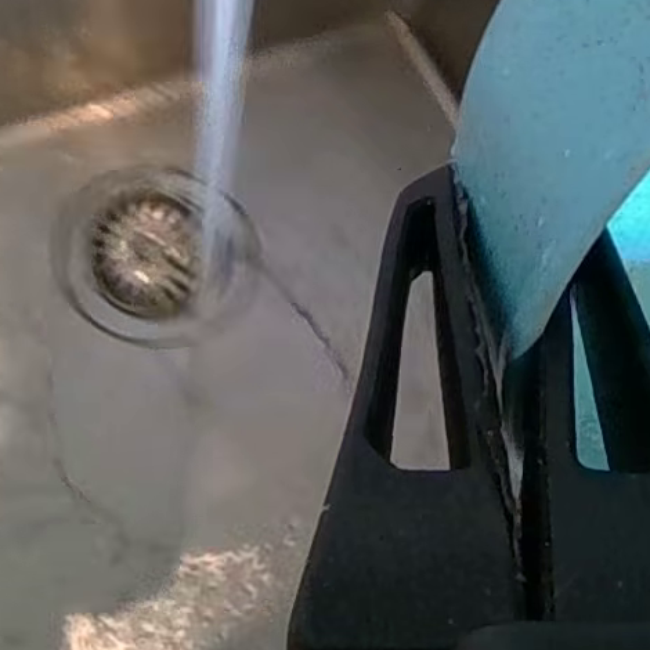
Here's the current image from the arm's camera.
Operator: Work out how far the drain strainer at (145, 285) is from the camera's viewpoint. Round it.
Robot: 21 inches
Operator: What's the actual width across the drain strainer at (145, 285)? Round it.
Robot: 5 inches
